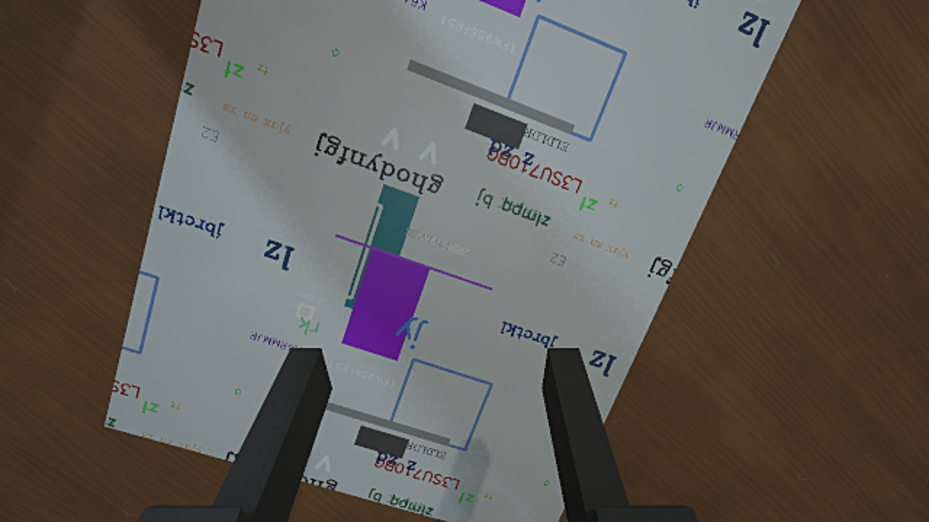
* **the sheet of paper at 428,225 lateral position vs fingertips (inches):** 0.2 left
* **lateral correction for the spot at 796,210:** right
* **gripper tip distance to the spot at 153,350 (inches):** 5.1
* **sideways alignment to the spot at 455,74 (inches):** 0.2 right
